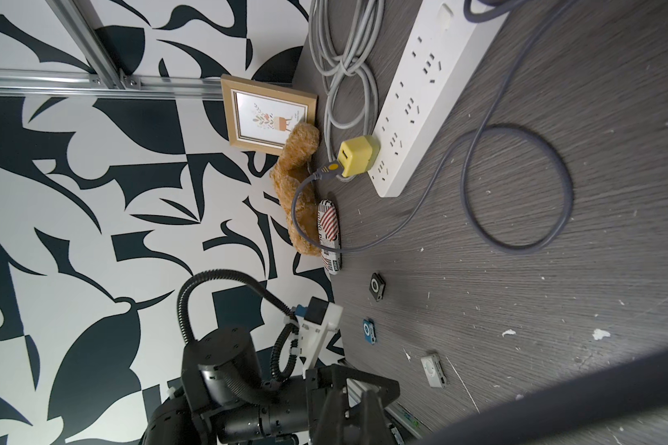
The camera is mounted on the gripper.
**How much is the width of the yellow plug?**
5.3 centimetres

**What depth does the camera see the white power strip at?**
23.2 centimetres

**Give an estimate of the distance between the yellow plug near [359, 149] and the white power strip near [449, 43].**
13.5 centimetres

